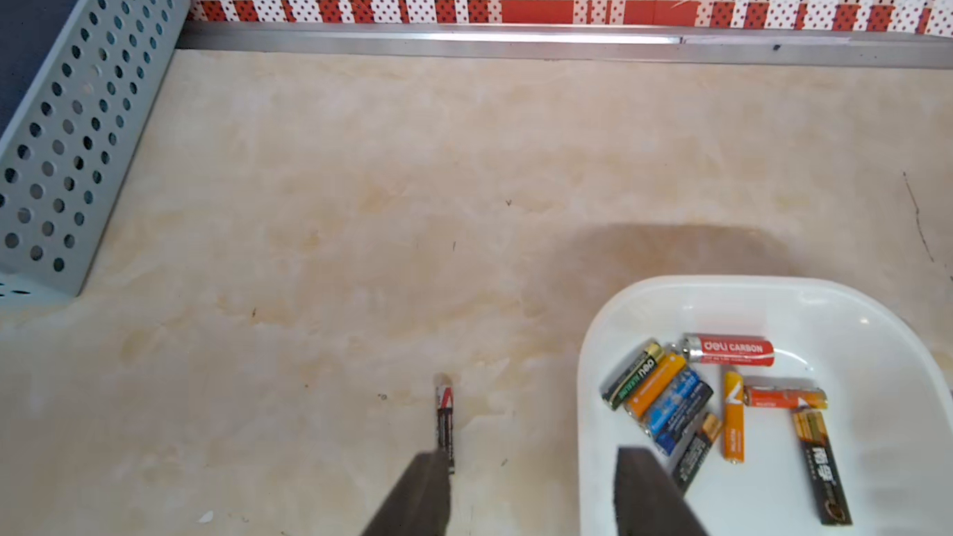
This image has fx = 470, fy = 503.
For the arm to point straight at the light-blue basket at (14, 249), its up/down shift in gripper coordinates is 0.05 m down.
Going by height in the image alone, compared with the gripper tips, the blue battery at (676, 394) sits higher.
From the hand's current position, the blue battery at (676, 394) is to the right.
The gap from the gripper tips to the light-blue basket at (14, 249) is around 0.33 m.
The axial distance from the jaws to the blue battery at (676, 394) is 0.13 m.
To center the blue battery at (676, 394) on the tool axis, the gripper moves 0.08 m right and 0.12 m down.
